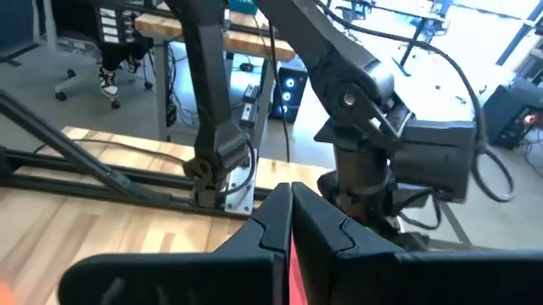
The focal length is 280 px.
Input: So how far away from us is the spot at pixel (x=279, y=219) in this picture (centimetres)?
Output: 7.4 cm
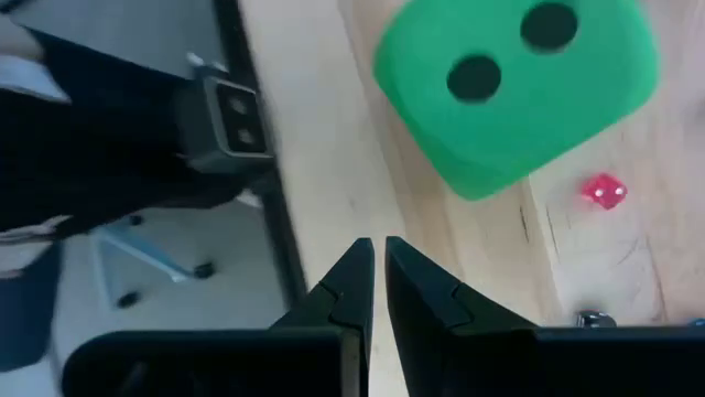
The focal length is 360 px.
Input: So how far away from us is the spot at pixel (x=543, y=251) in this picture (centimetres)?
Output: 18.8 cm
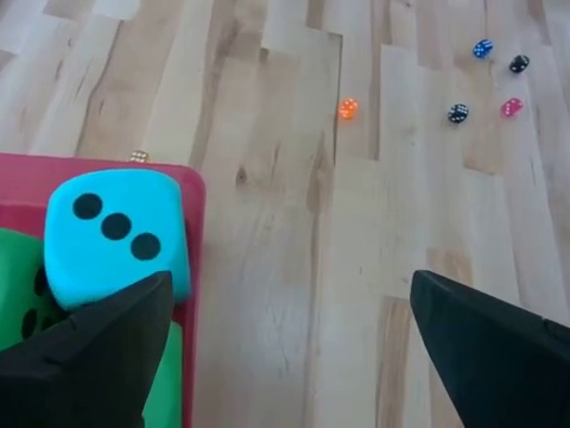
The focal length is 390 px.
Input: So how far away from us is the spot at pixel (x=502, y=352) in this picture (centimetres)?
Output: 7.5 cm
